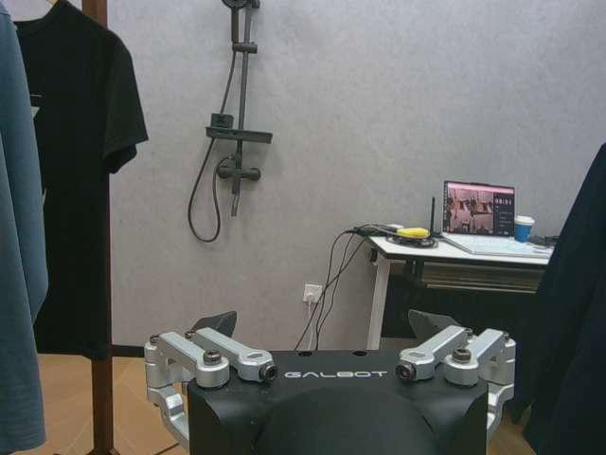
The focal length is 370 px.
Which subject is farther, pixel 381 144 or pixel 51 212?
pixel 381 144

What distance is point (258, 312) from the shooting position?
1807 millimetres

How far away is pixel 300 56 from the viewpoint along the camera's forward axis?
1609 mm

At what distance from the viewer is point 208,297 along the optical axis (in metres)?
1.777

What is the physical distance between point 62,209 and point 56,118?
0.158 m

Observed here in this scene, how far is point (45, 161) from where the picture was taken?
654mm

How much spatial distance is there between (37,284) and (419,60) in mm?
1663

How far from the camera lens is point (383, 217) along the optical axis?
69.54 inches

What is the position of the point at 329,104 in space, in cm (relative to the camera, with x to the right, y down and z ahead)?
(10.8, -56.7, 165.5)

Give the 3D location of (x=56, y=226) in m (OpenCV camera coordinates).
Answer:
(-0.451, -0.011, 0.672)

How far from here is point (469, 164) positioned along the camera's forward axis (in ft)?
5.736

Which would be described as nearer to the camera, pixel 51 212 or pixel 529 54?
pixel 51 212

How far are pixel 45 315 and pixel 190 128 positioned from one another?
3.653 ft

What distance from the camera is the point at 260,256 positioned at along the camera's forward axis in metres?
1.758

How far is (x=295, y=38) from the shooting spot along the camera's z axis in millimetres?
1595

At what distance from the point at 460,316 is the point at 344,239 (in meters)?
0.622

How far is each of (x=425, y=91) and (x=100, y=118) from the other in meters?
1.432

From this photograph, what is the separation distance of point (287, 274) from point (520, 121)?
1.305 m

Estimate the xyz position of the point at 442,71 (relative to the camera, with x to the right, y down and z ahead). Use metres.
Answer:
(0.618, -0.721, 1.663)

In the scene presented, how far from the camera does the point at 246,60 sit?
1.546 metres
